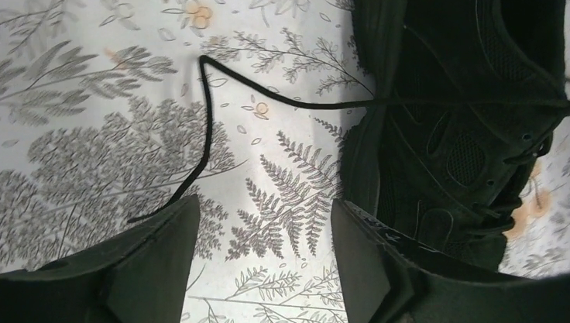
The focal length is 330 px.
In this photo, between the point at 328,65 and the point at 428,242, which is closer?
the point at 428,242

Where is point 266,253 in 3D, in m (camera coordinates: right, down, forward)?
(-0.013, 0.062, 0.224)

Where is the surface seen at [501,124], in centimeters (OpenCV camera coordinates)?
(10.8, -1.9, 17.1)

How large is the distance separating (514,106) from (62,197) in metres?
0.24

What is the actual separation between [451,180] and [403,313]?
0.14m

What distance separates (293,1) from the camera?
21.7cm

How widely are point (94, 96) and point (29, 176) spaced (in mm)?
53

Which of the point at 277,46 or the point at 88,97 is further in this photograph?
the point at 277,46

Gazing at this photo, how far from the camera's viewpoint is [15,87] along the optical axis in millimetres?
159

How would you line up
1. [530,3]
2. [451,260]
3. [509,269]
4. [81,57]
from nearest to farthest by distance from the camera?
[451,260], [81,57], [530,3], [509,269]

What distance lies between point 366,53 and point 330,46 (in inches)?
1.00

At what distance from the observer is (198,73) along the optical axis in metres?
0.20

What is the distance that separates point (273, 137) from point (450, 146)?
4.08 inches

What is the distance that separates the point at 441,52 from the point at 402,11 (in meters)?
0.04

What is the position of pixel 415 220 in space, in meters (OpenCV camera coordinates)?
(0.079, 0.036, 0.204)

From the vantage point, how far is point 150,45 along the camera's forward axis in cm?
18.4

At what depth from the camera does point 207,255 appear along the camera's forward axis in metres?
0.21

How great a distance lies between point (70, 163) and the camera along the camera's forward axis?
17.2 centimetres

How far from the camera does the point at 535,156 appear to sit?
0.603 feet

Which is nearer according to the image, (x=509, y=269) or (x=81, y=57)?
(x=81, y=57)

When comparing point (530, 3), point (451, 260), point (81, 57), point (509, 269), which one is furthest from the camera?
point (509, 269)

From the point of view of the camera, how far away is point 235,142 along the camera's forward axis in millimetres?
209

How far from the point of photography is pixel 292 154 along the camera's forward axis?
0.741 feet
